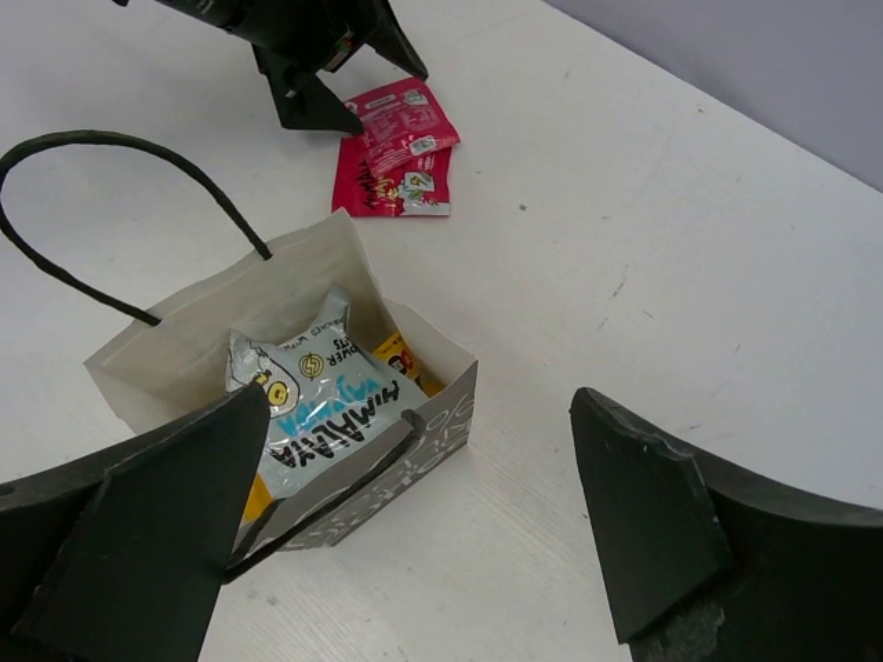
Q1. Which one's closer to my fingers, the bag @ (157, 371) or the red snack packet @ (406, 123)?
A1. The bag

